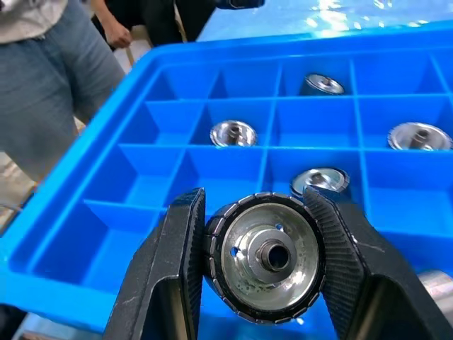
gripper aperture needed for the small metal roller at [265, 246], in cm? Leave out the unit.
3.4
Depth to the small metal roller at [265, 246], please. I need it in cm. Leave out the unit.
7.8
